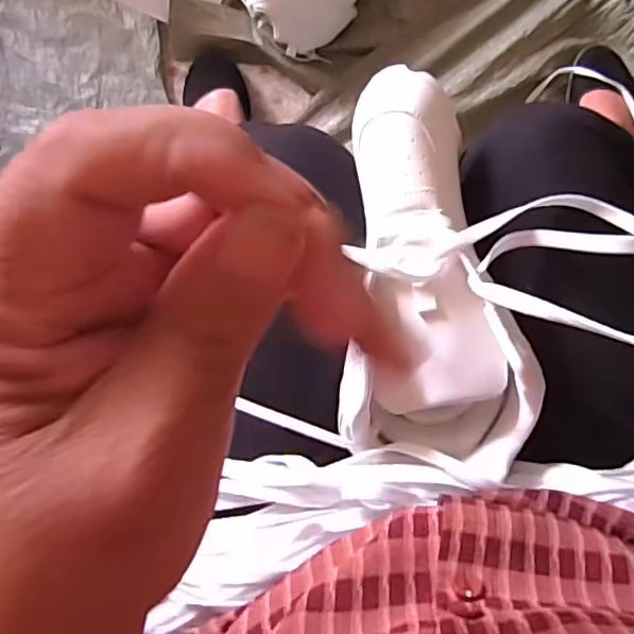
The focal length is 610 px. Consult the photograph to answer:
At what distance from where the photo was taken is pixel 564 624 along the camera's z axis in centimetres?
23.7

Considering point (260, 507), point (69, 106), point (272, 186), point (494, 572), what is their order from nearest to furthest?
point (272, 186) → point (494, 572) → point (260, 507) → point (69, 106)

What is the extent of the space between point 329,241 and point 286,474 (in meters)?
0.239

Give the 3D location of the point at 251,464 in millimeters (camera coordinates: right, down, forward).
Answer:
(-34, 77, 361)

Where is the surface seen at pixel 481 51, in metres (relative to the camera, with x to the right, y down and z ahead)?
(0.227, -0.367, 0.765)

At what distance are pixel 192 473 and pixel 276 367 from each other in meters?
0.244

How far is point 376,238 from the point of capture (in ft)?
1.068

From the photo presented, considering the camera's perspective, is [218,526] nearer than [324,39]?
Yes

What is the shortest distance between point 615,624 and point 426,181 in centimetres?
21.4

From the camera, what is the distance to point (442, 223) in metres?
0.317

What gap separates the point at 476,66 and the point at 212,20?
36.7 cm

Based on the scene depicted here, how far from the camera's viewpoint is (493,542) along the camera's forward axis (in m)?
0.291

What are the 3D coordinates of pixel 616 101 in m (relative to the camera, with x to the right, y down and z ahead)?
(0.385, -0.277, 0.704)

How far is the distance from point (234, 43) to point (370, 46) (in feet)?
0.615

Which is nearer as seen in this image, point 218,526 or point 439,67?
point 218,526

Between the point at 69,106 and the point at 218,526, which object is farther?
the point at 69,106

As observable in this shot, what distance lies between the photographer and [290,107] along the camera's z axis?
0.832 meters

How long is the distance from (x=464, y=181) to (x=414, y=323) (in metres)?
0.114

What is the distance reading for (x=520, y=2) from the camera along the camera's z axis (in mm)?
759

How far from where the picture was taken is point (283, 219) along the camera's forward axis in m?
0.115

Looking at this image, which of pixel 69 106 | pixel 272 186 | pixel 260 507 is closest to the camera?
pixel 272 186

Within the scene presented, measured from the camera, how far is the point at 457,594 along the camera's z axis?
0.274m

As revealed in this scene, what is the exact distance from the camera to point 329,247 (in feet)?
0.441
